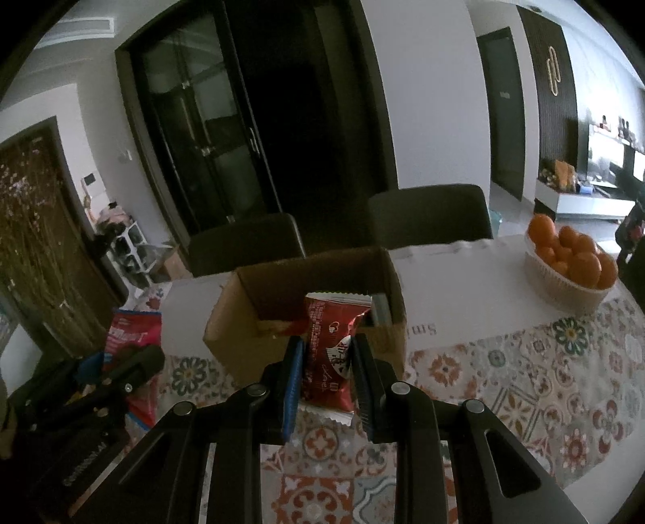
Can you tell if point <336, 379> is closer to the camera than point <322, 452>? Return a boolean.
true

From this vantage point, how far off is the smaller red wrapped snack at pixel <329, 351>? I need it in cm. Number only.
11.0

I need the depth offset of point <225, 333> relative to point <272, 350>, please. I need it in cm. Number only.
5.4

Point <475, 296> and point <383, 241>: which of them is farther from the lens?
point <383, 241>

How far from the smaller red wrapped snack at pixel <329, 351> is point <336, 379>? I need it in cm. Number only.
1.3

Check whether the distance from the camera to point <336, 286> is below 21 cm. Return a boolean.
false

